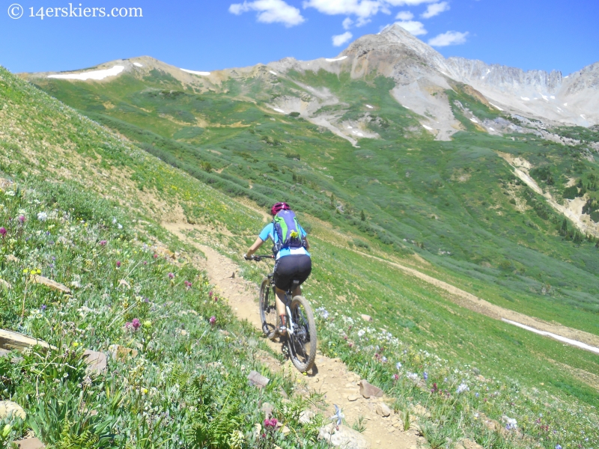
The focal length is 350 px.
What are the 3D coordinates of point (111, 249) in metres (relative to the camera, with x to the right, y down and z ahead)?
(-3.82, 0.51, 7.23)

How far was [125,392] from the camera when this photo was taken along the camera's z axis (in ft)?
10.9

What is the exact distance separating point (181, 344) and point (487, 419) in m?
5.82

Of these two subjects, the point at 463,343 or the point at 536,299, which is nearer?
the point at 463,343

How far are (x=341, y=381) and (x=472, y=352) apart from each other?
57.1 ft

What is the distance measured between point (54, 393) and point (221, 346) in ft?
10.0

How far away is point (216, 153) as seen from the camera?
71188 mm

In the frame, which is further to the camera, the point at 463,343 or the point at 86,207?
the point at 463,343

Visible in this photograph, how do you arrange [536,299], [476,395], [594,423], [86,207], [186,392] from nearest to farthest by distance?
1. [186,392]
2. [476,395]
3. [86,207]
4. [594,423]
5. [536,299]

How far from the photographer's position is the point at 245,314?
9.77m

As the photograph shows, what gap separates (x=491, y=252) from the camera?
76.9 metres

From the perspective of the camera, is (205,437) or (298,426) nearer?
(205,437)

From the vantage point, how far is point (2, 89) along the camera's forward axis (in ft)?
58.7

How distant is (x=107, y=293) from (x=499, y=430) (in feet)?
22.6

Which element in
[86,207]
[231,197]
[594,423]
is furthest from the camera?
[231,197]

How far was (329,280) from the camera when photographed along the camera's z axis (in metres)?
19.5

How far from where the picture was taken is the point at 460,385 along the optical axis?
7.31 metres

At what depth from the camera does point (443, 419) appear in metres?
5.57

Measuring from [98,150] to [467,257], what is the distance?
72248mm

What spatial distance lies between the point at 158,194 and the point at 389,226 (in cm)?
5930

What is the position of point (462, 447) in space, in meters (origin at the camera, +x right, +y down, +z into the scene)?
(2.35, 3.21, 5.11)

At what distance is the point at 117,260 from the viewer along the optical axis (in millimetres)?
6789

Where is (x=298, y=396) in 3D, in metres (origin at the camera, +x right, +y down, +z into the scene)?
(-0.01, 1.90, 3.92)
